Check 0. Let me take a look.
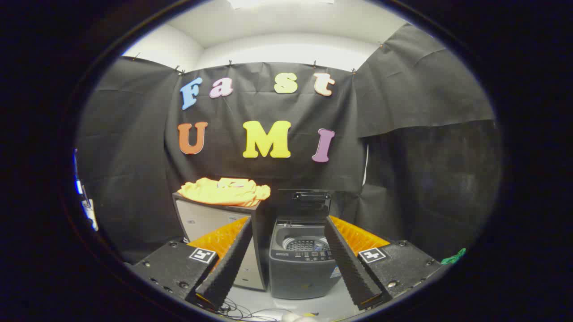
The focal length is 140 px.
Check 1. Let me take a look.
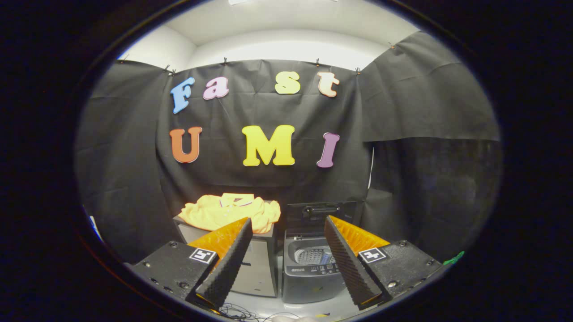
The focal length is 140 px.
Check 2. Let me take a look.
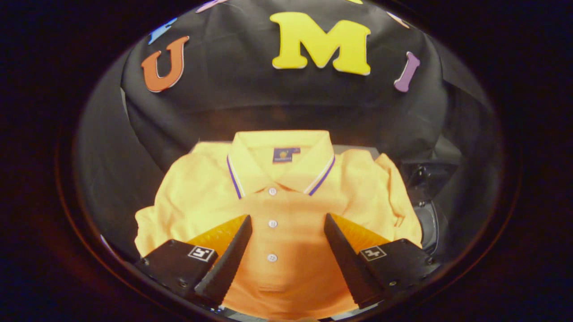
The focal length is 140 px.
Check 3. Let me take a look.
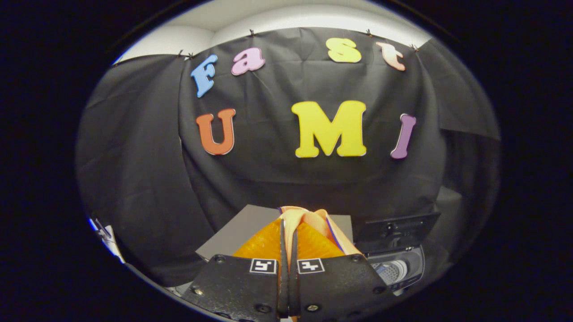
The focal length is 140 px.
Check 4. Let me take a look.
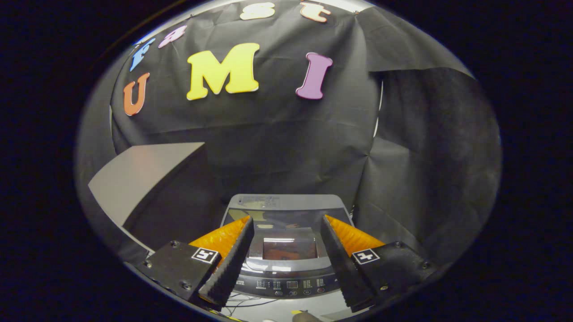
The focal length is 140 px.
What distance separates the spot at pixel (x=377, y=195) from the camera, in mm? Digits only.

634

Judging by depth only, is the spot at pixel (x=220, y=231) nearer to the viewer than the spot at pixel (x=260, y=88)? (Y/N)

Y

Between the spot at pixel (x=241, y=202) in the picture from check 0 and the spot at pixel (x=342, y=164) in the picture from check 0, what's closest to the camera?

spot at pixel (x=241, y=202) in the picture from check 0

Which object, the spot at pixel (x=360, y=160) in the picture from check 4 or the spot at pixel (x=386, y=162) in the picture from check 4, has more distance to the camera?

spot at pixel (x=360, y=160) in the picture from check 4

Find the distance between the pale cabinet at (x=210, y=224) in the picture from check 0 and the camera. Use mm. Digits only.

474

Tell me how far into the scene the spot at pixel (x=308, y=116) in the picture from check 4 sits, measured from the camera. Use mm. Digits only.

666

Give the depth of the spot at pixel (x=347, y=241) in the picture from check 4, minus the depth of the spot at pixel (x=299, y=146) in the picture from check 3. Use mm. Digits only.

-629

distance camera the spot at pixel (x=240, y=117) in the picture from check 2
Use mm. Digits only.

557

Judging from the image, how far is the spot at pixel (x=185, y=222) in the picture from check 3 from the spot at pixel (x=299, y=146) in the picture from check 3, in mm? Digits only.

1052

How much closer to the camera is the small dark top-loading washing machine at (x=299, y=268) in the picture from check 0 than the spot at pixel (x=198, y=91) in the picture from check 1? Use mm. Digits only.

381

